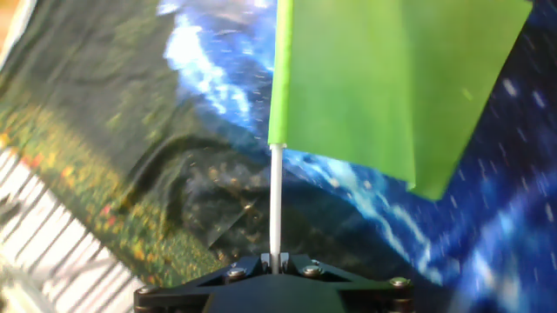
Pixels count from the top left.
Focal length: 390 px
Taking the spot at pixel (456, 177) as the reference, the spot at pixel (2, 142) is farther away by twenty centimetres.
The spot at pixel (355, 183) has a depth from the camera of fifty-nine centimetres.
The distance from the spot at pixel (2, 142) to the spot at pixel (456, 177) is eighty centimetres.
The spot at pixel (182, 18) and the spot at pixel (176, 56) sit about six centimetres from each other.
